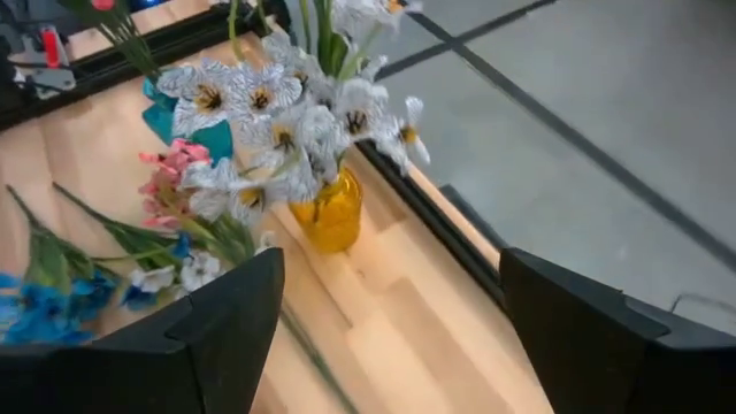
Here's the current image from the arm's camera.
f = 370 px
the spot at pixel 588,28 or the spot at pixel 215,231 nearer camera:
the spot at pixel 215,231
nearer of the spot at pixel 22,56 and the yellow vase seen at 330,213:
the yellow vase seen at 330,213
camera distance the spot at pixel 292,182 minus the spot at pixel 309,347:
-98 mm
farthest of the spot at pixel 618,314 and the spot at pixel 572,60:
the spot at pixel 572,60
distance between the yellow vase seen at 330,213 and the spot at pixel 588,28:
2227 mm
